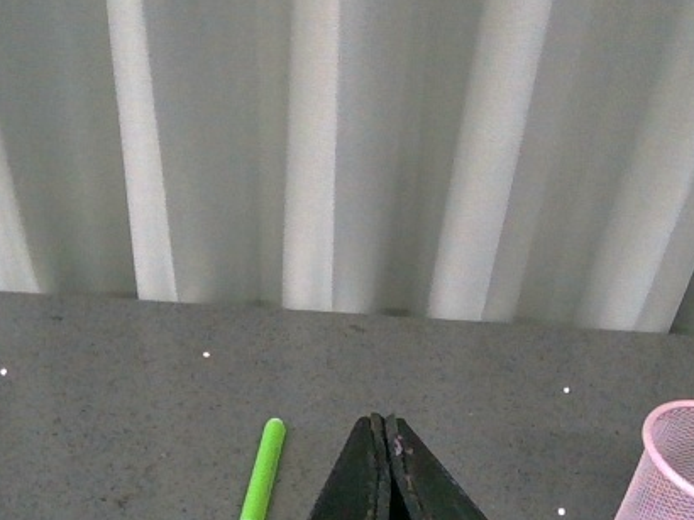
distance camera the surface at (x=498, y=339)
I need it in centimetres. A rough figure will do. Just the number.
64
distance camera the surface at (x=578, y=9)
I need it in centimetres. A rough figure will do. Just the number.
53
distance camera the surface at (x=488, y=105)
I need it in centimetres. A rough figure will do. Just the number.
56
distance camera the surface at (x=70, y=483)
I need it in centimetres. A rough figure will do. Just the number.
44
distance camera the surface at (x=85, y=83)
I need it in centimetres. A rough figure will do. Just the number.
59
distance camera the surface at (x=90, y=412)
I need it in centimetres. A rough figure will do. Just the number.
50
